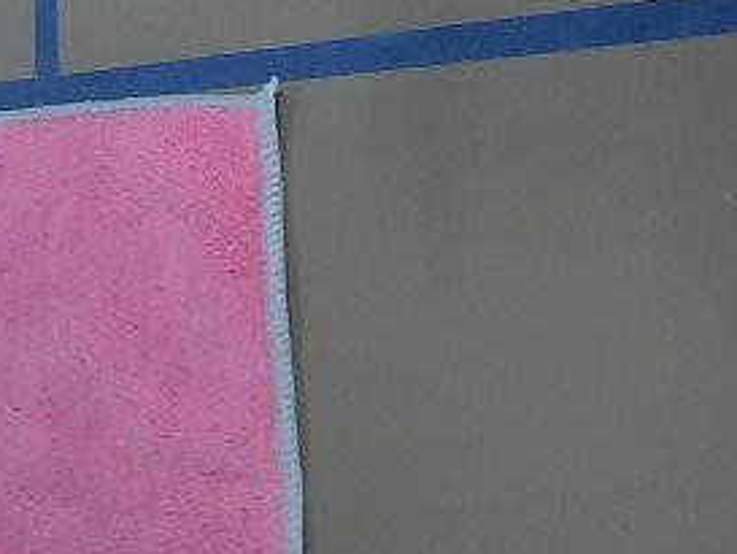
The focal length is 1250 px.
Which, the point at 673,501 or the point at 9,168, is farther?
the point at 9,168

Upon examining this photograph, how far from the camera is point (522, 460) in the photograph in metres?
0.313

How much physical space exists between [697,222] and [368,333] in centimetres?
9.5

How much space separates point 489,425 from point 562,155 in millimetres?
71

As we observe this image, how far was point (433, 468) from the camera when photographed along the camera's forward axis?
32.7 centimetres

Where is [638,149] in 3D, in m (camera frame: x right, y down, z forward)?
(0.065, -0.030, 0.294)

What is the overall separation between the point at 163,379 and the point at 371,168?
0.091 meters

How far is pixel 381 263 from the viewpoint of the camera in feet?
1.097

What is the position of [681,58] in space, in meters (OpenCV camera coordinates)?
(0.074, -0.051, 0.288)

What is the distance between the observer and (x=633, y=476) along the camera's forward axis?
0.975 feet

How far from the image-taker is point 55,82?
39.8 cm

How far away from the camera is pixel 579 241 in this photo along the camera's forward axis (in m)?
0.303

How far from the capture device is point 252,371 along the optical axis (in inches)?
13.92

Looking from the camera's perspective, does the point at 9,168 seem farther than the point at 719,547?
Yes

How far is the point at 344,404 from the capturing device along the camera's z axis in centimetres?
34.1

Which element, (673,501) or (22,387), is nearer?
(673,501)

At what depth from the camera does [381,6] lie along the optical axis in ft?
1.089

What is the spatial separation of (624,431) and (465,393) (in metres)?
0.043

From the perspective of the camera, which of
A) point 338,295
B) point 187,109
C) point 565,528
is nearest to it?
point 565,528

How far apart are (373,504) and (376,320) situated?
49 millimetres

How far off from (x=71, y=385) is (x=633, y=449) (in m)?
0.179

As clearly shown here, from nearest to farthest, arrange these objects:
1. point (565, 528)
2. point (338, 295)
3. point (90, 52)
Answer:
1. point (565, 528)
2. point (338, 295)
3. point (90, 52)

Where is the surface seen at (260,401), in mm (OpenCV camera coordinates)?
(-30, 34, 353)
